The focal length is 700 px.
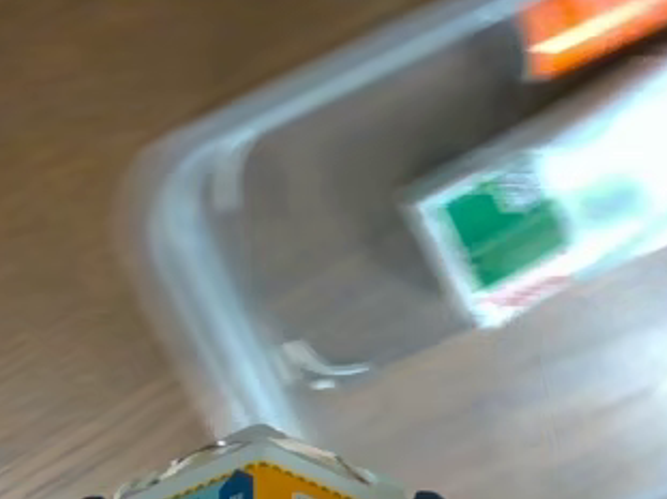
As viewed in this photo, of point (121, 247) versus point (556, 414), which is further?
point (556, 414)

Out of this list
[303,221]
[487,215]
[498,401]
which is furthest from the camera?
[498,401]

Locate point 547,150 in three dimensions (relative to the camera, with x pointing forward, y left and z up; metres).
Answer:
(0.225, -0.066, 0.030)

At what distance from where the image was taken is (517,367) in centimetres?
28.0

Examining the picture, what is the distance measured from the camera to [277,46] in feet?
0.76

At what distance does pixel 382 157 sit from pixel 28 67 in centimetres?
12.0

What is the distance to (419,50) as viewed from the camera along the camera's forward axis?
24.0 cm

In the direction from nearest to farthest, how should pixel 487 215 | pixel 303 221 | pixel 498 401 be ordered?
pixel 487 215
pixel 303 221
pixel 498 401

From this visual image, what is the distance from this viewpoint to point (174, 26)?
222 mm

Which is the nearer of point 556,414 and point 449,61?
point 449,61

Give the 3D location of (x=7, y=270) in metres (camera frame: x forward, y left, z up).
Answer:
(0.230, 0.112, -0.007)

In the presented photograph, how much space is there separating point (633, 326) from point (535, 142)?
0.326 feet

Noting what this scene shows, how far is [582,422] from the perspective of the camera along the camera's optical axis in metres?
0.29

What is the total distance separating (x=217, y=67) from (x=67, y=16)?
49mm

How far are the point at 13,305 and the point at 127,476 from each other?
0.261ft

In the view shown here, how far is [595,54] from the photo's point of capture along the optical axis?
0.23 meters

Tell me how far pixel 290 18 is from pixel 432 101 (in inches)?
2.20

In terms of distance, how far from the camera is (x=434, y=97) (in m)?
0.25

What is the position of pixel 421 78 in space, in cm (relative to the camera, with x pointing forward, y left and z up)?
(24.3, -2.9, 5.8)

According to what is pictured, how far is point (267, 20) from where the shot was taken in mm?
228

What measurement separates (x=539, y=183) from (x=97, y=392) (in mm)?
169

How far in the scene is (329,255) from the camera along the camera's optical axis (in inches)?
9.92

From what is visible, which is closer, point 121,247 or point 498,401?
point 121,247
